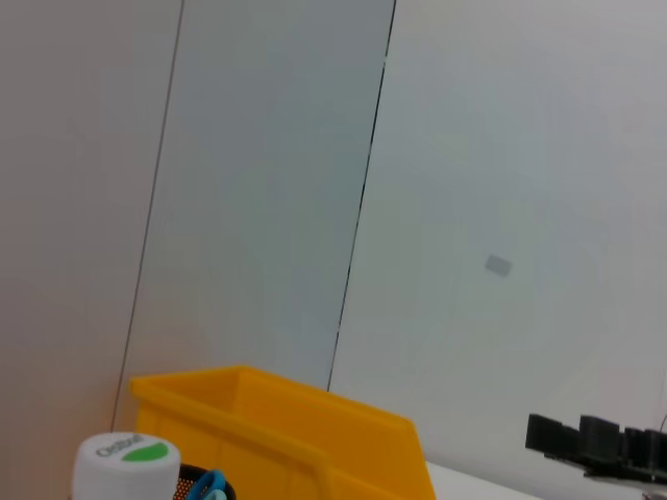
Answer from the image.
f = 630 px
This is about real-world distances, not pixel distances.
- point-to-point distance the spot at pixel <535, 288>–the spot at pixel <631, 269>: 10.8 cm
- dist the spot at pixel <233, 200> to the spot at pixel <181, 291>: 10.5 cm
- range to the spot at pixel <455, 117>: 83.5 cm
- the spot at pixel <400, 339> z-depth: 85.5 cm
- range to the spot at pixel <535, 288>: 78.8 cm
